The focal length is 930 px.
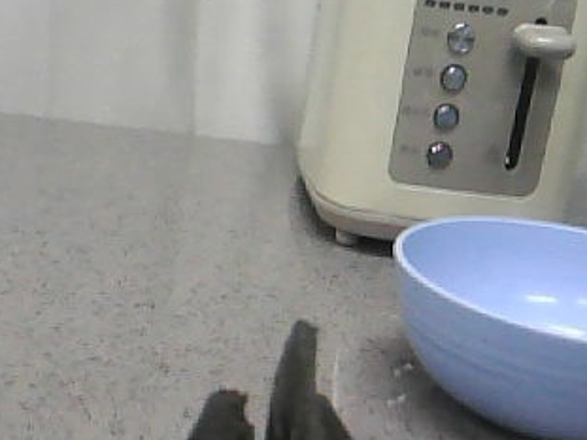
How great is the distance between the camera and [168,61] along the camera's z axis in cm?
75.0

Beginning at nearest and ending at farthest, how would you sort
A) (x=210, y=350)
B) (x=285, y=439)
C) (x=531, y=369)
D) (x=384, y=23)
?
(x=285, y=439), (x=531, y=369), (x=210, y=350), (x=384, y=23)

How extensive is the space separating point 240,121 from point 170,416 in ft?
1.52

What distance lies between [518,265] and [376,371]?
0.09m

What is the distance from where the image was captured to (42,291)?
42.3 cm

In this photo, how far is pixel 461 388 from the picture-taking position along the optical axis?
33.3 centimetres

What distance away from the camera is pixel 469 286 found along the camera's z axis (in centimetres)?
41.3

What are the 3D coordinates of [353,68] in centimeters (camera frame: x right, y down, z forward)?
(3.2, -8.1, 50.4)

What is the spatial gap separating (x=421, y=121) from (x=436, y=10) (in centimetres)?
5.7

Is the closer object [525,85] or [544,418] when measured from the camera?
[544,418]

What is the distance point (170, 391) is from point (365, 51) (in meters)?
0.23

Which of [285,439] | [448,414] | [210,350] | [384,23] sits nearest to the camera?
[285,439]

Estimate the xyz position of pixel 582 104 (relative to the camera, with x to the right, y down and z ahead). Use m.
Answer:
(0.156, -0.062, 0.510)

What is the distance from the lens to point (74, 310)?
0.41 meters

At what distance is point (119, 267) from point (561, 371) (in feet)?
0.78

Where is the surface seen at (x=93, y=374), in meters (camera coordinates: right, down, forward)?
(-0.077, 0.059, 0.353)

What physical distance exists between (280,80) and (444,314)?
0.47m

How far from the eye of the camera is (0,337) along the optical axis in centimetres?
37.5

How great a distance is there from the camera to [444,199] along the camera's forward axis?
511 millimetres

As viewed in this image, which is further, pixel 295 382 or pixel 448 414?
pixel 448 414

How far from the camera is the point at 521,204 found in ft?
1.69

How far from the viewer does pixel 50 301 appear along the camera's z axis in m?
0.41

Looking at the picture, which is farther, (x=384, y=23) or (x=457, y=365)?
(x=384, y=23)
